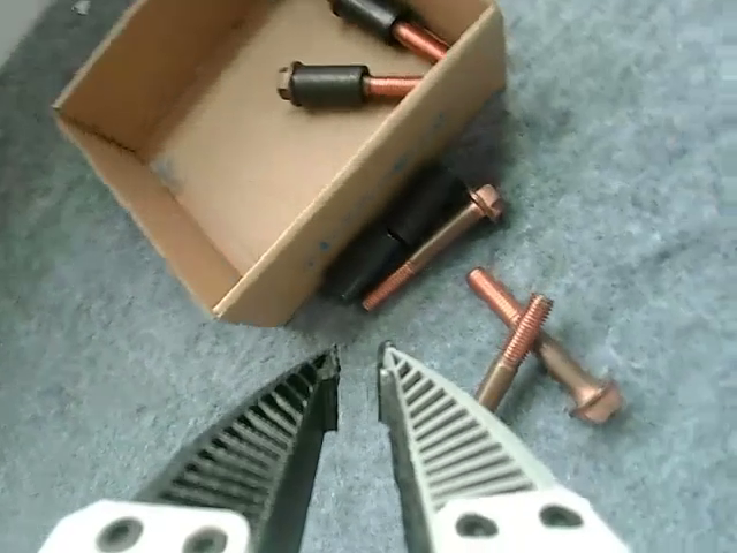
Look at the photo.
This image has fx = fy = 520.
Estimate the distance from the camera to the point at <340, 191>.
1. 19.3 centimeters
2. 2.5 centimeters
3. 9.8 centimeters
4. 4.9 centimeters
1. 19.3 centimeters

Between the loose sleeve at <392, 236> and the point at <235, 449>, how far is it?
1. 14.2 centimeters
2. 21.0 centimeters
1. 14.2 centimeters

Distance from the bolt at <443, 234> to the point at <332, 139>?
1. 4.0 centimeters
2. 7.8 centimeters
2. 7.8 centimeters

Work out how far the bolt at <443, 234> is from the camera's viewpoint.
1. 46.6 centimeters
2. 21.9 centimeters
2. 21.9 centimeters

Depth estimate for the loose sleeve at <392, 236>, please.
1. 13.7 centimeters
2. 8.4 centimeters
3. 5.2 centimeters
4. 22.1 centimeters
4. 22.1 centimeters

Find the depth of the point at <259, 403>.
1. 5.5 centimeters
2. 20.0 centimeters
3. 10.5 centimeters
3. 10.5 centimeters

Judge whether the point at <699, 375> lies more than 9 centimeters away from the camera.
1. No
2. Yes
2. Yes

